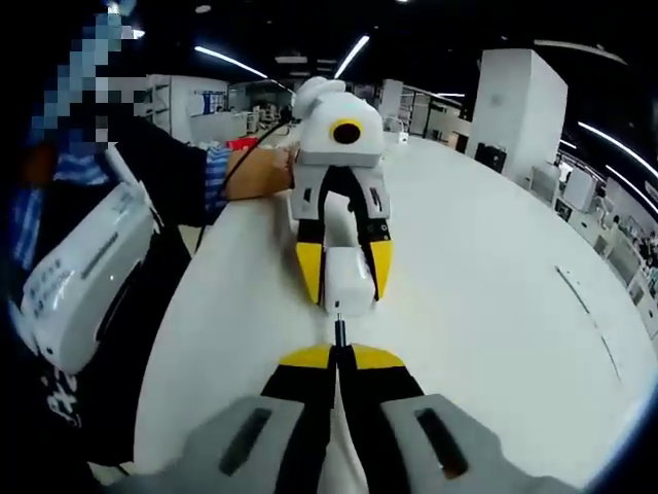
- the point at column 470, row 325 range from camera: 16.7 cm
- depth reading for the point at column 316, row 189: 19.4 cm
- line length the point at column 515, row 288 to the point at column 470, row 325: 11.7 cm
